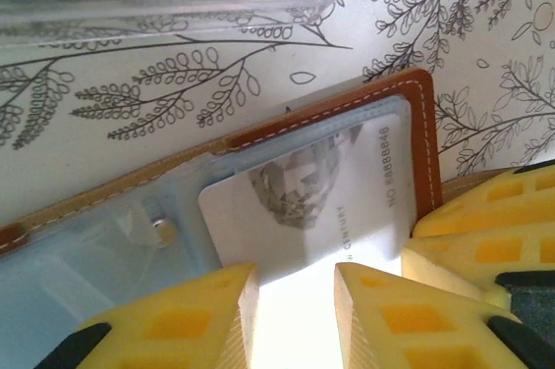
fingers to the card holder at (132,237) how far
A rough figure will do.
approx. 4 centimeters

